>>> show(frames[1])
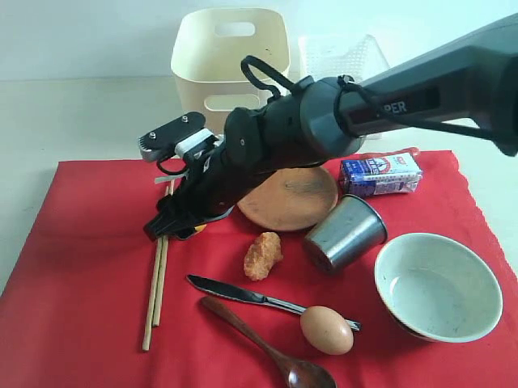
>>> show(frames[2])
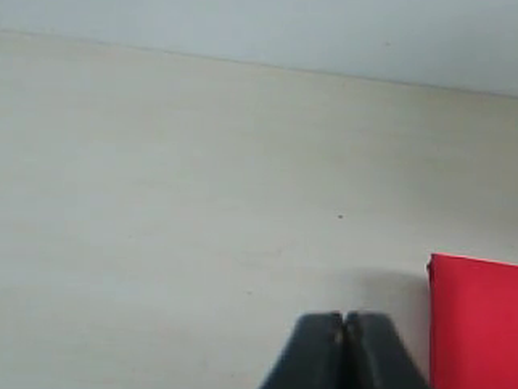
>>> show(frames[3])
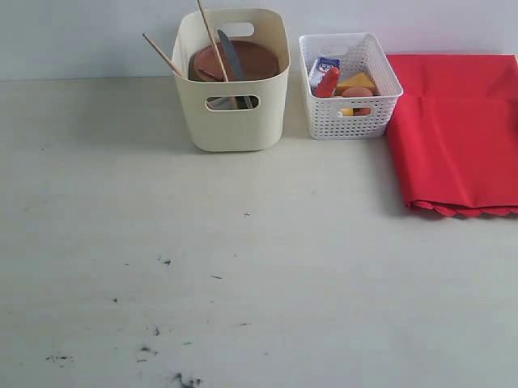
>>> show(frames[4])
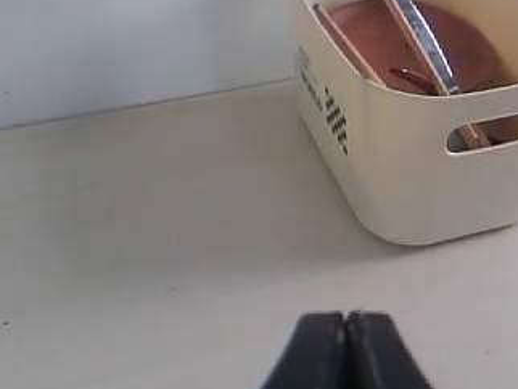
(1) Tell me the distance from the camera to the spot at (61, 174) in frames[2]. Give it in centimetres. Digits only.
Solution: 44.3
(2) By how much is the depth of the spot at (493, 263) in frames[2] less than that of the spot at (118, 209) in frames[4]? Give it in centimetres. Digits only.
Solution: 24.8
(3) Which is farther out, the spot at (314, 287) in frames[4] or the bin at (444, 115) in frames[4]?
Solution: spot at (314, 287) in frames[4]
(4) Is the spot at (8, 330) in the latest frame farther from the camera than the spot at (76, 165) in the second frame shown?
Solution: yes
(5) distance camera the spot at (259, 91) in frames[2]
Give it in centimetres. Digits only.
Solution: 53.6
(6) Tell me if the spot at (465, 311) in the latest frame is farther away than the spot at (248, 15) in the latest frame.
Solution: no
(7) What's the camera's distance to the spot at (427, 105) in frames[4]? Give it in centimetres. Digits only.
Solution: 46.4
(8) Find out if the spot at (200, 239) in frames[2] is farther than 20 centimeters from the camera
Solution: yes
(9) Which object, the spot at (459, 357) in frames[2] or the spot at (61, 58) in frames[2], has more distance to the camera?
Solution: spot at (61, 58) in frames[2]
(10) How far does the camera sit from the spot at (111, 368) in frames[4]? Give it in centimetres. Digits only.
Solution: 51.1
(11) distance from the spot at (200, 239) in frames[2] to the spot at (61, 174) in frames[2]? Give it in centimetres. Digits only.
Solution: 9.6
